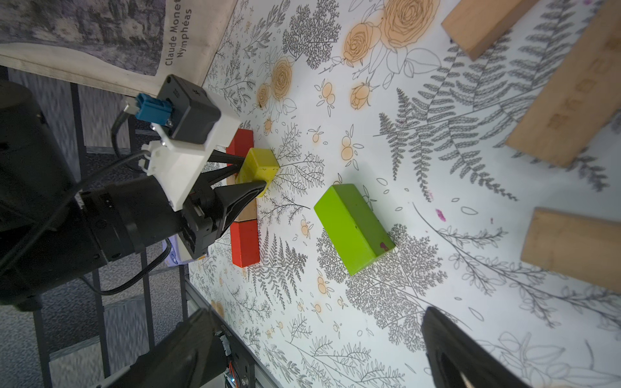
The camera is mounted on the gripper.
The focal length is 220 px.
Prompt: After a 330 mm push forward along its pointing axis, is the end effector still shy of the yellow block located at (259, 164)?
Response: no

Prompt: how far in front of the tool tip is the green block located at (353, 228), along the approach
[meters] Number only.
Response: 0.07

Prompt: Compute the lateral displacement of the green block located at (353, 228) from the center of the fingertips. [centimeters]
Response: 3 right

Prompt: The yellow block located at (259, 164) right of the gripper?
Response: no

